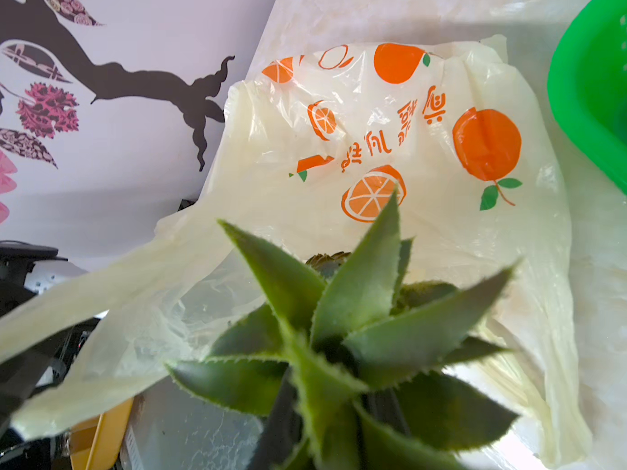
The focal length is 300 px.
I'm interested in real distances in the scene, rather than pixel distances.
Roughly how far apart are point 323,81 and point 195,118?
0.459 m

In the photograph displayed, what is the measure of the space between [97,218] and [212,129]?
0.960 feet

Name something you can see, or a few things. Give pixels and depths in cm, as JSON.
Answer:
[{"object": "plastic bag", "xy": [398, 137], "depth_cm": 27.9}]

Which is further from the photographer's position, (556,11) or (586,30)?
(556,11)

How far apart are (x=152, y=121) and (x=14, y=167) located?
0.740 ft

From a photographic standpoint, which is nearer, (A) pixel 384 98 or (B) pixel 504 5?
(A) pixel 384 98

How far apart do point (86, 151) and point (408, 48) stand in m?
0.601

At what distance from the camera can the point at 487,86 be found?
23.1 centimetres

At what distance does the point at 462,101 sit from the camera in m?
0.238

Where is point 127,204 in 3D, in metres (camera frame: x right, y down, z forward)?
(-0.397, -0.065, 0.673)

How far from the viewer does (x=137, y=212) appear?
2.282 feet

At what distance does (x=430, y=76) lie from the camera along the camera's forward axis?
0.827 ft

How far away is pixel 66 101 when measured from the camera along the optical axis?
0.527 m

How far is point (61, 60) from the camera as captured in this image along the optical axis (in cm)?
49.6

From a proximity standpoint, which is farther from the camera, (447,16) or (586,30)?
(447,16)

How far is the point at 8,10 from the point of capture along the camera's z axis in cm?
43.7

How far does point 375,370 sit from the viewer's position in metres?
0.078

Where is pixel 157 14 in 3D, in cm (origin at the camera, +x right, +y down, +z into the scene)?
(-28.1, -37.5, 53.9)
